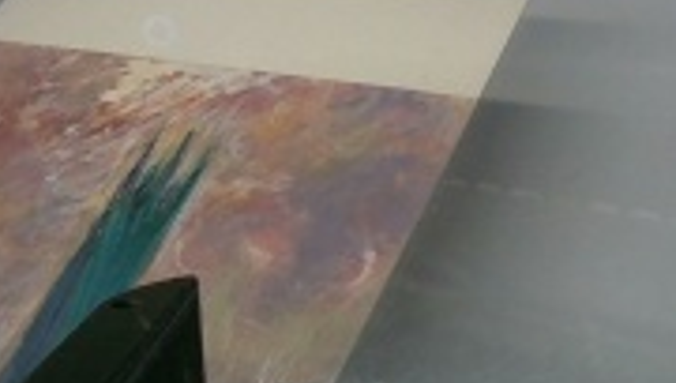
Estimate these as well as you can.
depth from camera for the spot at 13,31 7.5 inches.
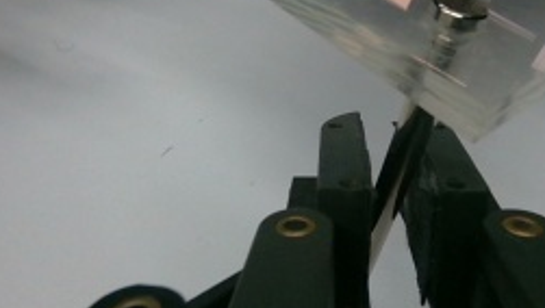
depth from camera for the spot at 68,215 7.8 inches.
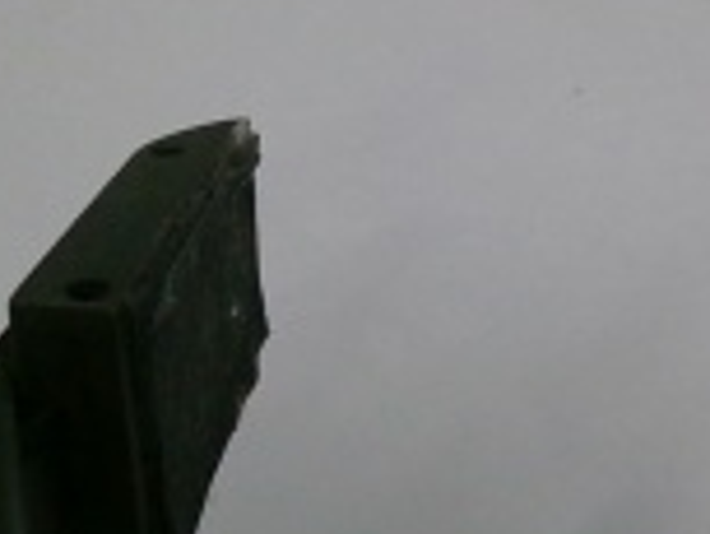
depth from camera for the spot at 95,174 7.9 inches.
